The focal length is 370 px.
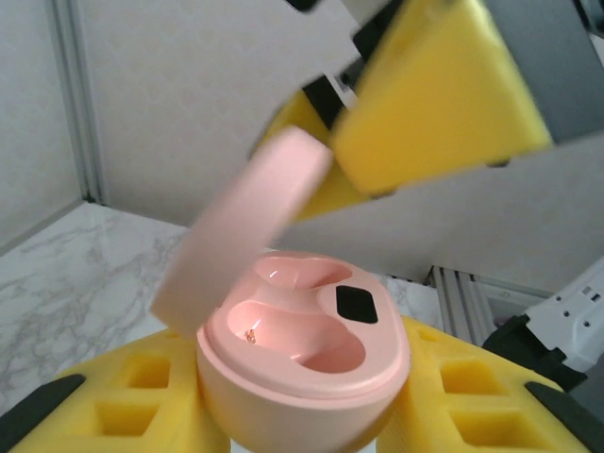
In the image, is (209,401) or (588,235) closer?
(209,401)

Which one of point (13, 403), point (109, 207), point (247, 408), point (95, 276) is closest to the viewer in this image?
point (247, 408)

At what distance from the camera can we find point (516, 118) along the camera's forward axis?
67 millimetres

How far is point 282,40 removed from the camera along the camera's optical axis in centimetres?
58.1

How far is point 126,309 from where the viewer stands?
52.2 cm

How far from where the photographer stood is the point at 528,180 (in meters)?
0.612

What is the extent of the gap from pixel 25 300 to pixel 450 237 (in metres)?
0.697

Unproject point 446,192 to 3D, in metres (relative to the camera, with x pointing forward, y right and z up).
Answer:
(0.651, 0.260, 0.058)

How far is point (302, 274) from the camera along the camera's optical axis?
9.7cm

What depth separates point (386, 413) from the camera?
6.5 centimetres

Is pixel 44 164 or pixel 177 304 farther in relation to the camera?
pixel 44 164

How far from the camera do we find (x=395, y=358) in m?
0.067

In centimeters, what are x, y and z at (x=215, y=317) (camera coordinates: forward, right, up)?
(6.8, -1.6, -1.7)

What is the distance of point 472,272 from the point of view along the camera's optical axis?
28.36 inches

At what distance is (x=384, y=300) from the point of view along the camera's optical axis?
0.276 ft

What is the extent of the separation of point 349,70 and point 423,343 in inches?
5.33

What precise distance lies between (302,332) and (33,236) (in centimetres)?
71.5

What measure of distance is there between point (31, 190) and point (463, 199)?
0.768m

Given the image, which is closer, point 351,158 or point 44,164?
point 351,158

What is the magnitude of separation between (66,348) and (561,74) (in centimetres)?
54.7

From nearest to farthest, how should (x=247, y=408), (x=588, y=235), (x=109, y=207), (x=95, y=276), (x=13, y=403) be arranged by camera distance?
(x=247, y=408) → (x=13, y=403) → (x=95, y=276) → (x=588, y=235) → (x=109, y=207)

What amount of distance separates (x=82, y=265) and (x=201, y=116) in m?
0.324

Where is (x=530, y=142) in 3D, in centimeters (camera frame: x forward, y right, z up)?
(6.8, 4.3, 1.6)
